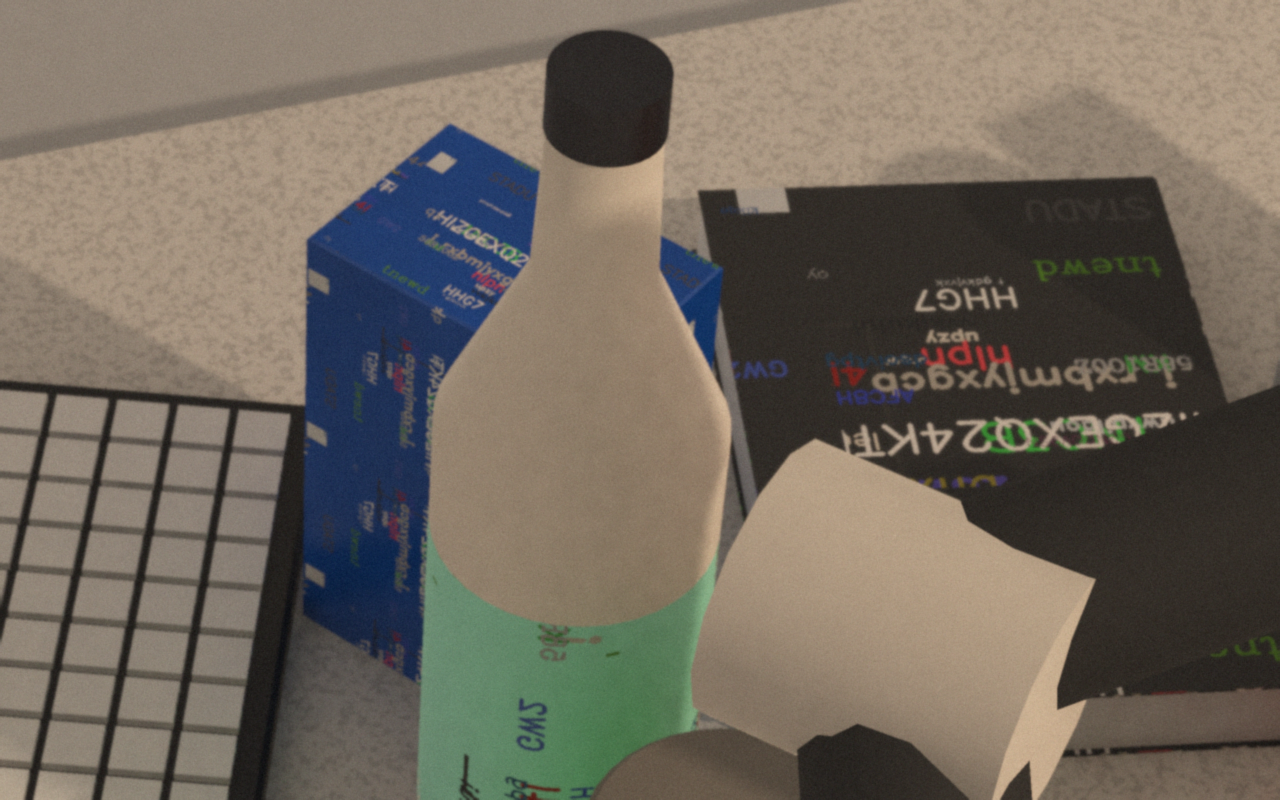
For the point at (758, 321) and the bottle located at (573, 470), which is farther from the camera? Return JSON. -> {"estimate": "point at (758, 321)"}
Less than 0.7 m from the camera: is that where the point at (367, 326) is? Return JSON. -> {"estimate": false}
The point at (680, 710) is how far from the camera, in m? Return JSON. -> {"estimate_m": 1.05}
How far away from the viewer does the point at (998, 286) sit, in m? Return JSON. -> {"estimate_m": 1.29}
What's the spatial distance between the point at (367, 326) and the bottle located at (573, 470), in m? Return JSON. -> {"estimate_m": 0.15}
Tell me if the point at (784, 205) is beyond 2 m from the camera. Return JSON. -> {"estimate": false}
Please tell me the depth of the point at (308, 435) as seen from the camera. Report lengths in m. Return JSON. -> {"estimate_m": 1.15}
Could you estimate how far the point at (291, 360) is from the camera, in m? Return JSON. -> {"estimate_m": 1.28}
